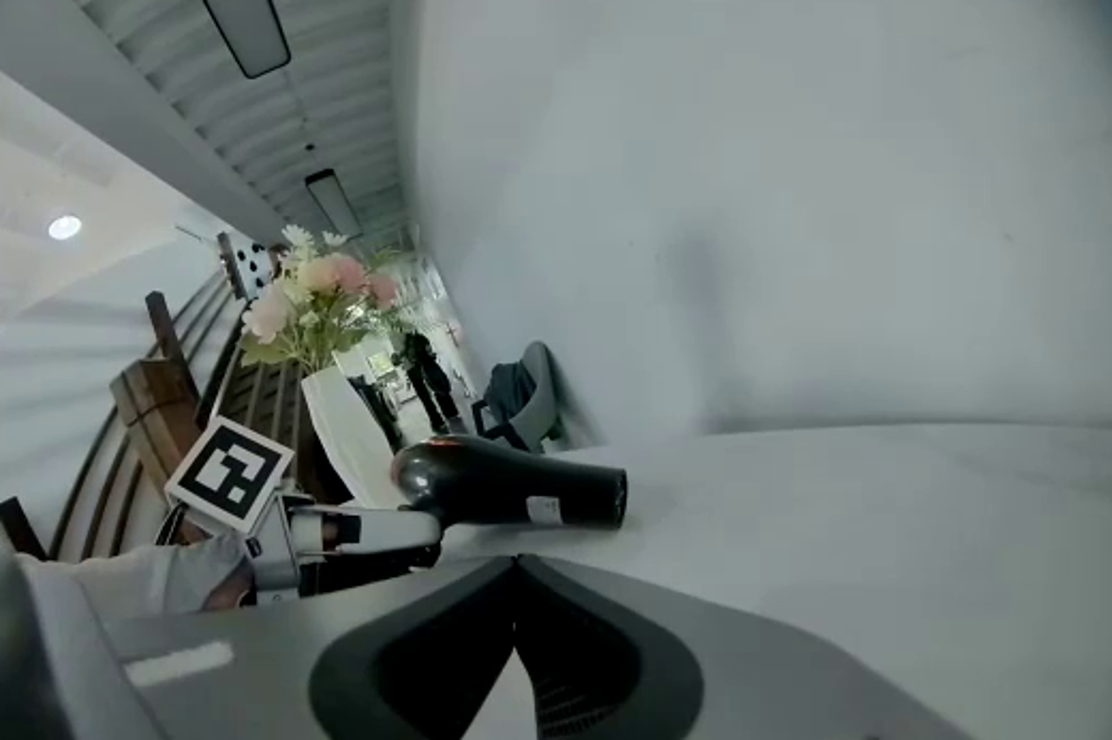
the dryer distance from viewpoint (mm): 249
